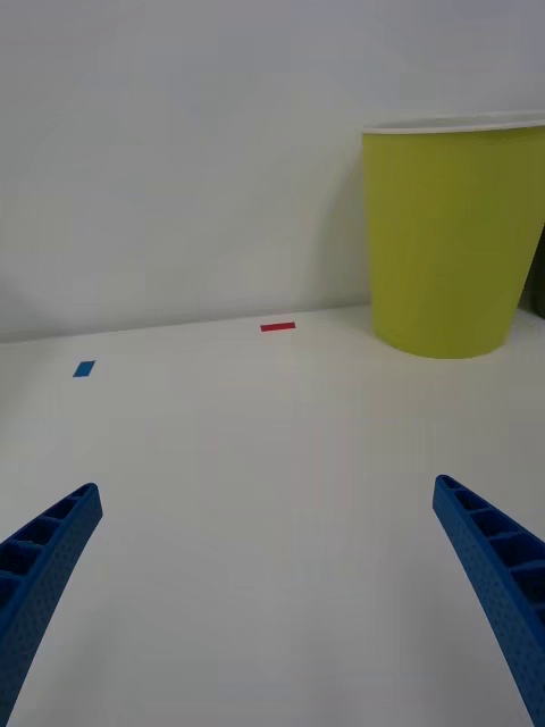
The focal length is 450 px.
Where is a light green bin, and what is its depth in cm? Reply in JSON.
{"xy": [449, 239], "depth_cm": 41.9}
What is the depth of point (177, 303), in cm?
61.8
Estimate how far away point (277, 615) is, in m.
0.260
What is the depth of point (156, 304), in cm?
61.6
